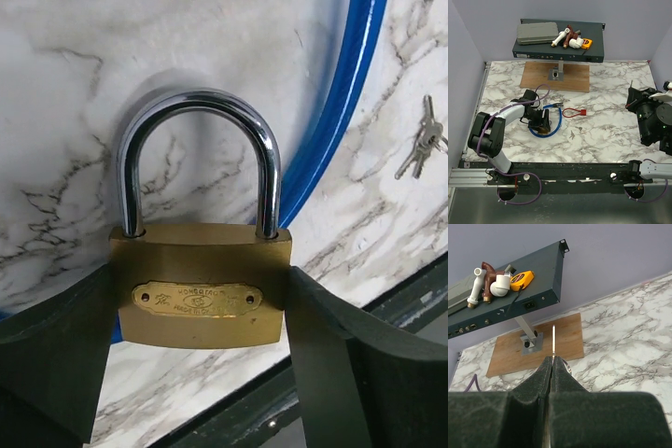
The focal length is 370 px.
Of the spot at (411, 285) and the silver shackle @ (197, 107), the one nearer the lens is the silver shackle @ (197, 107).
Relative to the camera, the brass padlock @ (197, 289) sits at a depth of 13.3 cm.
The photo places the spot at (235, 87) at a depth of 13.2 cm.
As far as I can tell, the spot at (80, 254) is 13.9 cm from the camera.
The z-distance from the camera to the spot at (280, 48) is 13.2 cm.
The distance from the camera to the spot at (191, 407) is 25.9 cm.
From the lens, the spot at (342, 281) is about 26.3 cm away.
